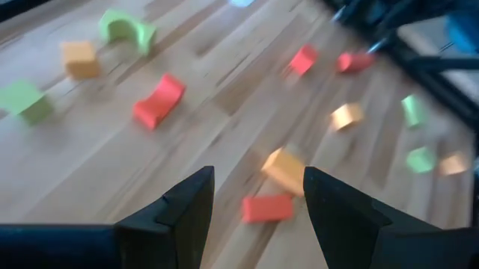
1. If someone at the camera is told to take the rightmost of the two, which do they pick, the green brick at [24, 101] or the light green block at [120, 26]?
The light green block.
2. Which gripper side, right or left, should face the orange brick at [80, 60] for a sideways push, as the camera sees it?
Left.
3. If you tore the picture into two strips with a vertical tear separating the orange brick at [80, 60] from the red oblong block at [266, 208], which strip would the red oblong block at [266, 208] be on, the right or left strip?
Right.
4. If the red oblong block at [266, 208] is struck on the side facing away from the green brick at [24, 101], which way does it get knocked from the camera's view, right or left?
Left.
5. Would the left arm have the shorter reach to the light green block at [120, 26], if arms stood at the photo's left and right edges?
Yes.
